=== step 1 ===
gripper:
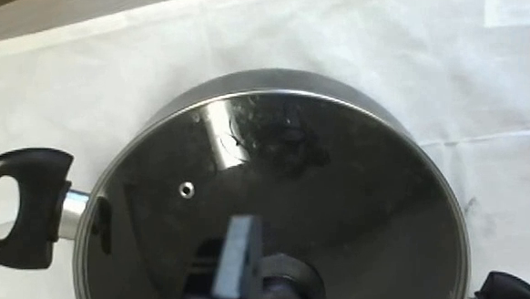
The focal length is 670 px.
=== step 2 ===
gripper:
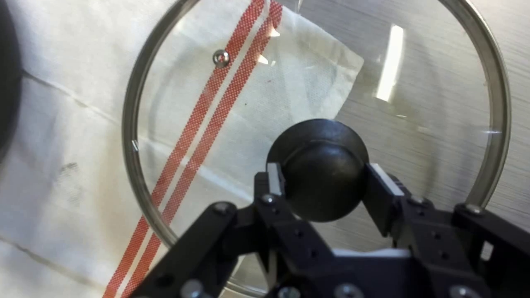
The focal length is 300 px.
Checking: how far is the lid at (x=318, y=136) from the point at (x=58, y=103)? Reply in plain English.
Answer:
Straight-line distance, the lid at (x=318, y=136) to the point at (x=58, y=103): 0.200 m.
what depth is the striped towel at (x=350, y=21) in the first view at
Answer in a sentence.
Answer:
The distance between the lens and the striped towel at (x=350, y=21) in the first view is 0.478 m.
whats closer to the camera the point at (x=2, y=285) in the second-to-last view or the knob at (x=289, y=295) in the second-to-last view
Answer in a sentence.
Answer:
Of the knob at (x=289, y=295) in the second-to-last view and the point at (x=2, y=285) in the second-to-last view, the one nearer the lens is the knob at (x=289, y=295) in the second-to-last view.
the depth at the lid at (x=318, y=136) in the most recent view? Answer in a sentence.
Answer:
The distance between the lens and the lid at (x=318, y=136) in the most recent view is 0.165 m.
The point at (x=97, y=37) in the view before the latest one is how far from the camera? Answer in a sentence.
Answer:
The point at (x=97, y=37) in the view before the latest one sits 0.489 m from the camera.
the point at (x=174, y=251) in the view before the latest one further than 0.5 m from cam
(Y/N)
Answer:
N
